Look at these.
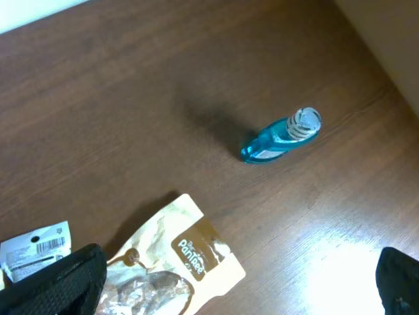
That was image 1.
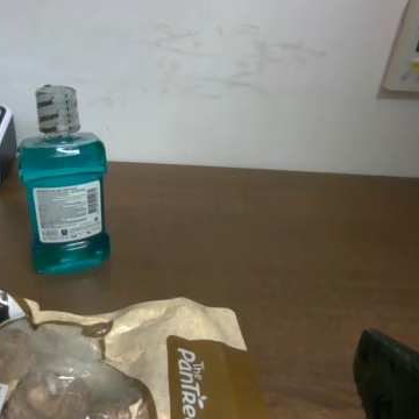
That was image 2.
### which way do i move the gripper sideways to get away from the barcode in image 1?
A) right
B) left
A)

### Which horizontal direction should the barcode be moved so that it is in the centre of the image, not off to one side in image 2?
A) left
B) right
B)

